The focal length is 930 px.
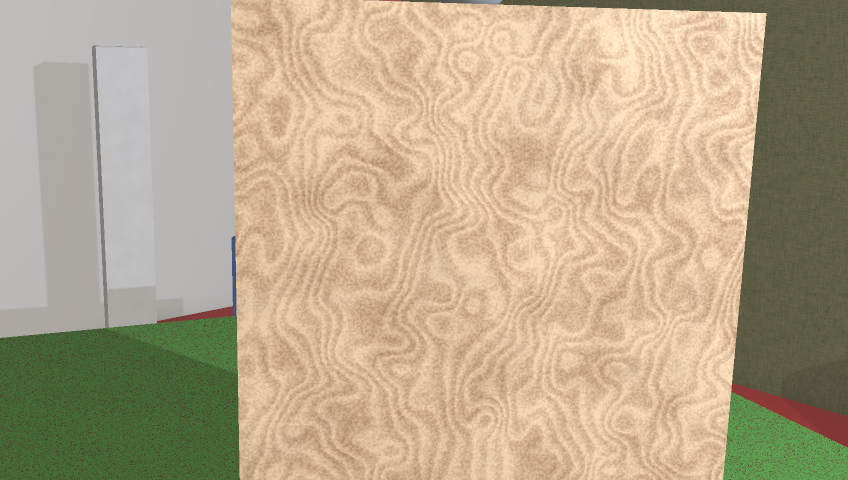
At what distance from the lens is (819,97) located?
9.579ft

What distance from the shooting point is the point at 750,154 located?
577 millimetres

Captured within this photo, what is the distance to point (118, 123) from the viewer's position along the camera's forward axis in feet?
9.41

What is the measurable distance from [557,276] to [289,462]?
0.20 meters

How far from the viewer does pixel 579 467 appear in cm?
60.0

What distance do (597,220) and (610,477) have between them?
0.17 meters

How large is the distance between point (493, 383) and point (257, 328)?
0.15m

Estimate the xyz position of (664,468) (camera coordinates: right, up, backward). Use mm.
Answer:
(158, -150, -611)

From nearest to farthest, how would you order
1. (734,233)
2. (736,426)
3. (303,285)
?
(303,285), (734,233), (736,426)

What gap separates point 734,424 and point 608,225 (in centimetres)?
58.0

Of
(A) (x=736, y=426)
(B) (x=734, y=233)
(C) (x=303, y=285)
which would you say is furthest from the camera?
(A) (x=736, y=426)

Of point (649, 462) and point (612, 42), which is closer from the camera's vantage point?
point (612, 42)

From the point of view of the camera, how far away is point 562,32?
0.54 meters

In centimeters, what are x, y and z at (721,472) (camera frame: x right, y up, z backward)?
(19.8, -15.5, -62.0)

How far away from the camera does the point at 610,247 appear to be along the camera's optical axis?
0.57 m

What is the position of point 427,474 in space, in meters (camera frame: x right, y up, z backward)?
(0.002, -0.147, -0.582)

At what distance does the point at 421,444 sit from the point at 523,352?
0.09 metres

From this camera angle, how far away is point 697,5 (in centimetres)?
318.2

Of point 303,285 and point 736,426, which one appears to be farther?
point 736,426

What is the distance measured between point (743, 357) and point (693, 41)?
287.3 centimetres

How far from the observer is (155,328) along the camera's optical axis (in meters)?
1.36

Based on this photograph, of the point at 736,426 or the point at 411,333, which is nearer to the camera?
the point at 411,333

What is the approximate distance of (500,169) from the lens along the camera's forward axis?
1.807ft
